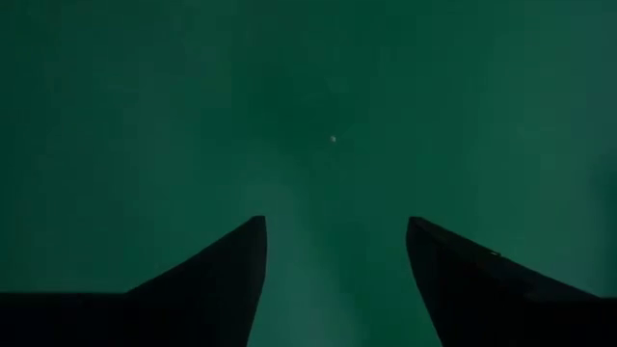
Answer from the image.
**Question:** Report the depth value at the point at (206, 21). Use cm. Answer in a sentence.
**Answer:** The range from the camera to the point at (206, 21) is 18.7 centimetres.

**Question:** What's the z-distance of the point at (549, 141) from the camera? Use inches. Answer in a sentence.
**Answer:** The estimated depth of the point at (549, 141) from the camera is 9.3 inches.

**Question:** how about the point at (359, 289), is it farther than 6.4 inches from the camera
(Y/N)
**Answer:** Y

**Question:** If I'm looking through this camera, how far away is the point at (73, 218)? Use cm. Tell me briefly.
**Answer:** The point at (73, 218) sits 21.1 centimetres from the camera.

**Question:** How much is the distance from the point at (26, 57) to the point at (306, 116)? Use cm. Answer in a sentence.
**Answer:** The segment joining the point at (26, 57) and the point at (306, 116) has a length of 16.8 centimetres.

